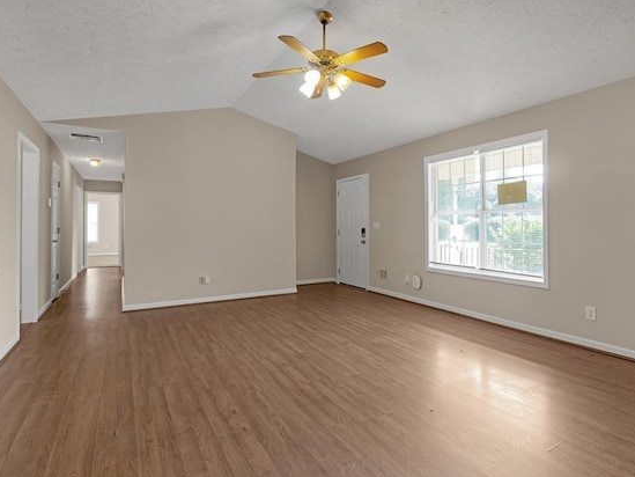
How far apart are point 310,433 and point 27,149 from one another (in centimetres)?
440

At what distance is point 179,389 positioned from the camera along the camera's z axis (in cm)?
253

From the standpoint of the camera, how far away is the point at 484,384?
2.64m

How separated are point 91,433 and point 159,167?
3774 mm

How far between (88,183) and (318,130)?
703 centimetres

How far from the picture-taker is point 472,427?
2079 millimetres

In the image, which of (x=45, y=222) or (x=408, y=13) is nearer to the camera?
(x=408, y=13)

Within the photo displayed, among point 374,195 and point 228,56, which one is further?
point 374,195

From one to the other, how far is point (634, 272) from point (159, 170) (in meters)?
5.51

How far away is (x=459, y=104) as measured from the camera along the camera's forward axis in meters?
4.05

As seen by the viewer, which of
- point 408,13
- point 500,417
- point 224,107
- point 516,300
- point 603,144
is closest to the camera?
point 500,417

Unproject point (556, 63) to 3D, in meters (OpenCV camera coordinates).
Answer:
(2.08, -1.52, 3.07)

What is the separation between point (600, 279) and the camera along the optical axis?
132 inches

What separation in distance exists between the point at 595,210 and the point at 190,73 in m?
4.32

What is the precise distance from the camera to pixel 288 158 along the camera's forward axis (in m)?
5.96

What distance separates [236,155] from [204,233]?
1328mm

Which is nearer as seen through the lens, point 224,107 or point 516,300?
point 516,300

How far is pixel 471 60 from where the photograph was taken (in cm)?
324

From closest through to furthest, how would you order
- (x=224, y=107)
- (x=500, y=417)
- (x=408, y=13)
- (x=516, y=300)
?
(x=500, y=417), (x=408, y=13), (x=516, y=300), (x=224, y=107)

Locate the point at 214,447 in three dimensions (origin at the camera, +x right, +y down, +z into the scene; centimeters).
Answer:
(-55, 112, 187)

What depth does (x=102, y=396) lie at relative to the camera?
241 cm

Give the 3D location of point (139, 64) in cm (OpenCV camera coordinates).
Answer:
(-171, -167, 330)

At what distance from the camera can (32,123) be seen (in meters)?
4.02
